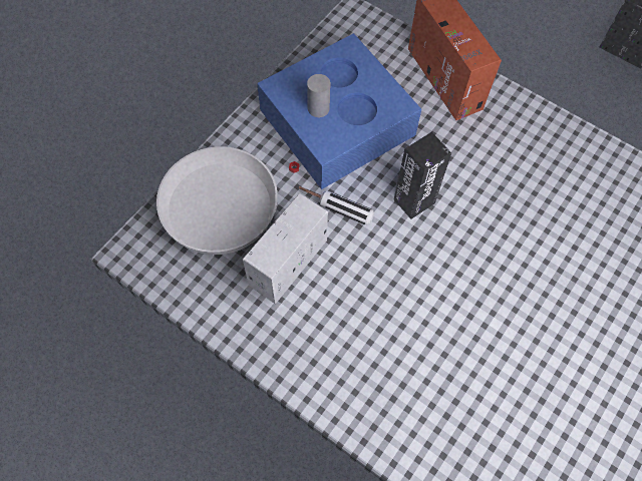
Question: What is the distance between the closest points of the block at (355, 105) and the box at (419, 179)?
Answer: 6 centimeters

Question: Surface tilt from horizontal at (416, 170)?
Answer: 89 deg

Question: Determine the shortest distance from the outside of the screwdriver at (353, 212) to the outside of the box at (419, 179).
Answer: 4 centimeters

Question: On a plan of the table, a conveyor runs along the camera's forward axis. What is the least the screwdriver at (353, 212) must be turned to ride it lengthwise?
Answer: 65 deg

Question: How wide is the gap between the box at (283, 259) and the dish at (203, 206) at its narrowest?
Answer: 2 centimeters

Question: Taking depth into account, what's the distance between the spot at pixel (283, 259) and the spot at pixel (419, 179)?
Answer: 18 centimeters

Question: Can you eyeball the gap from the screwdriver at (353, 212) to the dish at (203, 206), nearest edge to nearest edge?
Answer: 3 centimeters

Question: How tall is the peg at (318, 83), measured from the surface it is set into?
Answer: 5 centimeters

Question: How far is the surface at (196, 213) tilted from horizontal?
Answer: 0 deg

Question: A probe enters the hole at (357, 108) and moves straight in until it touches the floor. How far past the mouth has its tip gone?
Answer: 1 centimeter

